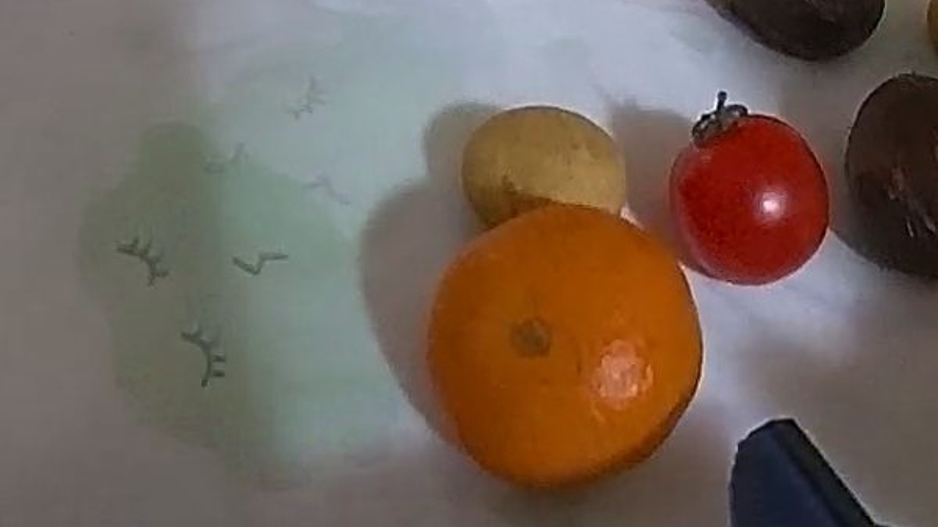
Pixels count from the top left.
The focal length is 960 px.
**Question:** width check, the big orange at pixel <563, 329> vs 20 millimetres: is it wider
Reply YES or NO.
**Answer:** YES.

**Question:** How distant is the dark brown fruit at pixel <927, 152> from the tomato at pixel <744, 180>? Measure in millimeters. Roughly is fine. Write numbers in words.
**Answer:** Forty-five millimetres.

**Question:** How far is the dark brown fruit at pixel <927, 152> from me, looking through this camera? Measure in millimeters. Roughly is fine. Write numbers in words.
**Answer:** One hundred fifty-seven millimetres.

